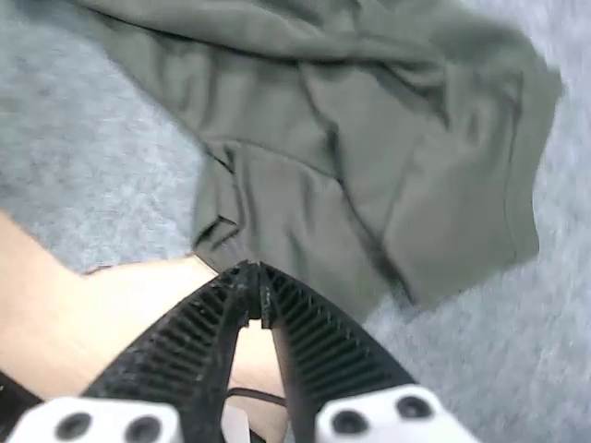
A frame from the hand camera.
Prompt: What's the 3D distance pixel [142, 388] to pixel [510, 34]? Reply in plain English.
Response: distance from pixel [142, 388] to pixel [510, 34] is roughly 25.1 cm

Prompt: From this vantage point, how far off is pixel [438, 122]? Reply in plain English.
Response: Pixel [438, 122] is at a depth of 22.5 cm.

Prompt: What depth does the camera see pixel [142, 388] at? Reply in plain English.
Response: The camera is separated from pixel [142, 388] by 8.2 cm.

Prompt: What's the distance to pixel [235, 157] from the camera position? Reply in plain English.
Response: In camera coordinates, pixel [235, 157] has a depth of 22.0 cm.

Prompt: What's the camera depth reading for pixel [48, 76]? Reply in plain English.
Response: The estimated depth of pixel [48, 76] from the camera is 21.5 cm.

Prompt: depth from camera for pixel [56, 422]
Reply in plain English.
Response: Pixel [56, 422] is at a depth of 7.2 cm.

